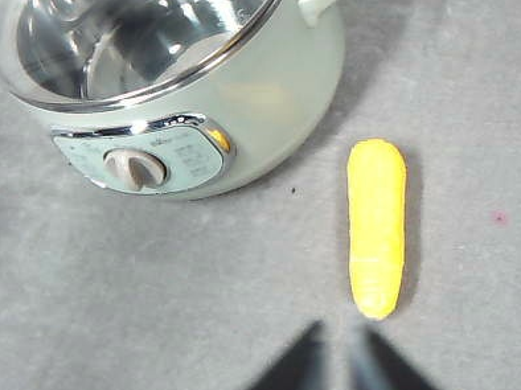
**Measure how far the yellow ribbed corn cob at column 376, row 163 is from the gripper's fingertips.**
Approx. 295mm

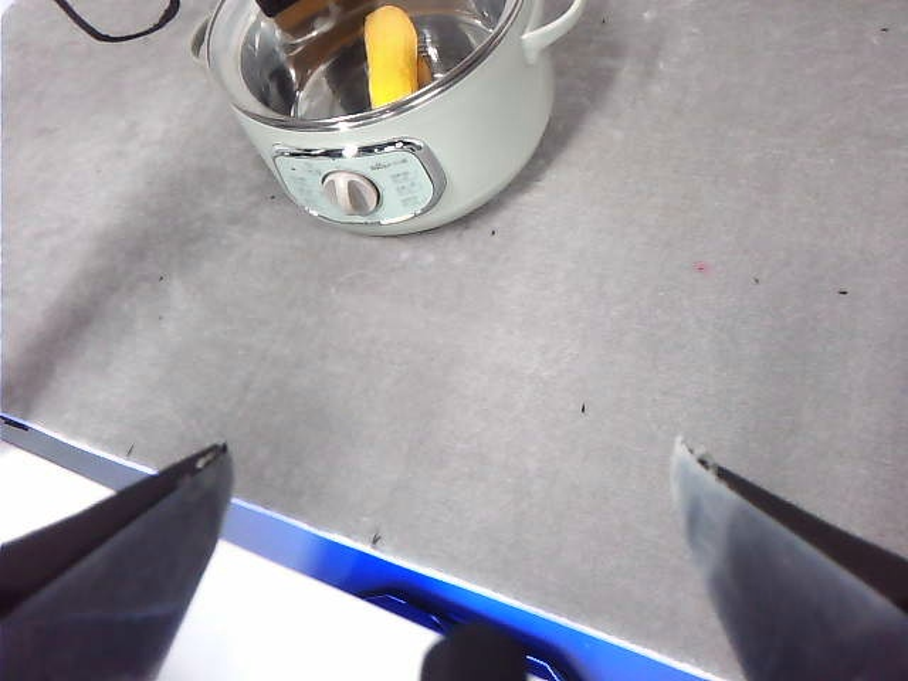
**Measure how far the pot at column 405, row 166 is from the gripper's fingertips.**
Approx. 333mm

